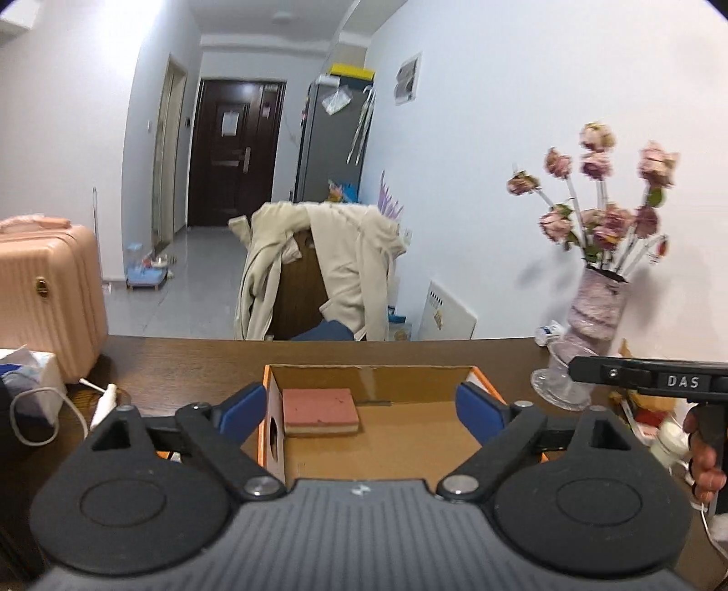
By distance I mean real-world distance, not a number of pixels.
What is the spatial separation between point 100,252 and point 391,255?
7.877ft

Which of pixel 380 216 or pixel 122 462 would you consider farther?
pixel 380 216

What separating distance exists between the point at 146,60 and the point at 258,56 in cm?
217.5

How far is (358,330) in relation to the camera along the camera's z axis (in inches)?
45.93

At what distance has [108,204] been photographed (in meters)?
1.974

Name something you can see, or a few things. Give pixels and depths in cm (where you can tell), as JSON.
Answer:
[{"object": "pink suitcase", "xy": [44, 294]}, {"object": "open cardboard box", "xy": [400, 442], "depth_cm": 44.6}, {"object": "pink sponge block", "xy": [318, 412], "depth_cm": 43.6}, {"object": "beige coat", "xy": [327, 273], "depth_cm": 112.7}]

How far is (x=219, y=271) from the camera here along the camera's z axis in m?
2.961

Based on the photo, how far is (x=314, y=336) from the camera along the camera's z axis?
3.440ft

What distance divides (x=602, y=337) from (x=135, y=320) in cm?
247.8

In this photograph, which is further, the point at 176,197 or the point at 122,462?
the point at 176,197

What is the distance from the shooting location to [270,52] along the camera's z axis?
11.303 ft

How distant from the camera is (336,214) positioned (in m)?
1.115

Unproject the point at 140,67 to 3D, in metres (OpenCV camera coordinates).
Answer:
(-1.711, -1.812, 1.698)

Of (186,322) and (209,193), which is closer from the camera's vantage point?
(186,322)

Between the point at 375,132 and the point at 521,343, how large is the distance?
232.6cm

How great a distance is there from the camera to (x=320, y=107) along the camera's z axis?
2546mm

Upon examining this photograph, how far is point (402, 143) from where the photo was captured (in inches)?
79.72

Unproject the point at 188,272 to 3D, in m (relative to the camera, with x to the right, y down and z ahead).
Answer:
(-1.611, -0.287, 2.830)
